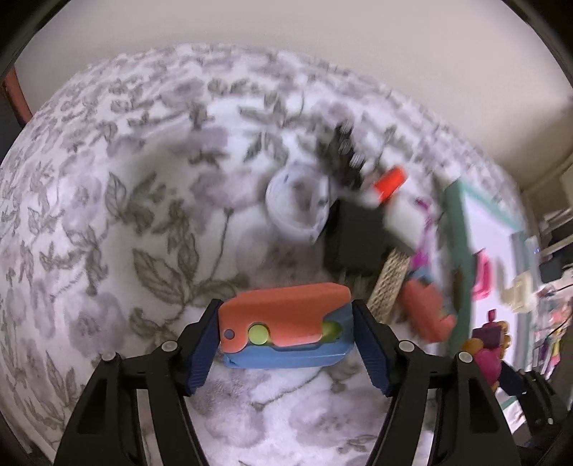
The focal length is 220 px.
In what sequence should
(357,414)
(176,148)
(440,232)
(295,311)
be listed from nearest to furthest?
(295,311) → (357,414) → (176,148) → (440,232)

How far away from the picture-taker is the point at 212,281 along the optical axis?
5.87 inches

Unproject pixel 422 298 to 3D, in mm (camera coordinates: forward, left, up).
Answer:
(150, -111, -43)

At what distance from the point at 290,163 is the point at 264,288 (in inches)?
4.48

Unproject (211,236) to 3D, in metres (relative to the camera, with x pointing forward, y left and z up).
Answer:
(0.159, 0.056, 0.007)

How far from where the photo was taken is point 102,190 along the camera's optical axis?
15.1 cm

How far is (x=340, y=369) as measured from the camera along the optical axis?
14.3 cm

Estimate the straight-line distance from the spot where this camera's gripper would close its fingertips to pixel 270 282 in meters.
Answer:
0.029

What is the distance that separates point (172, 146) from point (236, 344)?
0.616 ft

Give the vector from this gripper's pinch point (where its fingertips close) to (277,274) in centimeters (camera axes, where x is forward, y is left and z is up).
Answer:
(2.8, 0.6, 1.5)

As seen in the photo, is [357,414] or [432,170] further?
[432,170]

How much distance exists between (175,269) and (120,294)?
0.053m

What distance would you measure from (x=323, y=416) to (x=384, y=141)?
0.291 metres

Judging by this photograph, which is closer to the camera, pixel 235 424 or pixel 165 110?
pixel 235 424

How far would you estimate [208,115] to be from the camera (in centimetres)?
20.0

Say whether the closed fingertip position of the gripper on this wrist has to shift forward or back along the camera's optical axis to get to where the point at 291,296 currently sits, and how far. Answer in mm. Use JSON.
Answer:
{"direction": "back", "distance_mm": 23}

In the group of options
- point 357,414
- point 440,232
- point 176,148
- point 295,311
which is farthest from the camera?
point 440,232

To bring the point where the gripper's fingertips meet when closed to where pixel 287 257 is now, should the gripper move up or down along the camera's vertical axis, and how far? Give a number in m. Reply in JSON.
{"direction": "up", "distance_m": 0.027}

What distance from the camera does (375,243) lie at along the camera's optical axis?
0.490ft

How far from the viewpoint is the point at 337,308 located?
0.106m

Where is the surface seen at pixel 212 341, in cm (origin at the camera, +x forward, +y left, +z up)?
(9.2, 3.4, -4.4)

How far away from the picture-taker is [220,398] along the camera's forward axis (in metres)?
0.122

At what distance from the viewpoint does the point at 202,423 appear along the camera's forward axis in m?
0.112

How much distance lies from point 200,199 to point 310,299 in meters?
0.120

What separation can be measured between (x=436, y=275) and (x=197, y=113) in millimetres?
306

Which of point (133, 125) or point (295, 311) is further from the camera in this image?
point (133, 125)

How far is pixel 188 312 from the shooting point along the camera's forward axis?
5.47 inches
